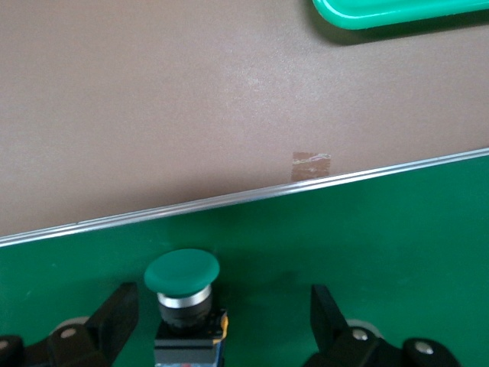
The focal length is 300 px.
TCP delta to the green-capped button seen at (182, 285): left 2.2 centimeters, up 1.1 centimeters, back 1.4 centimeters
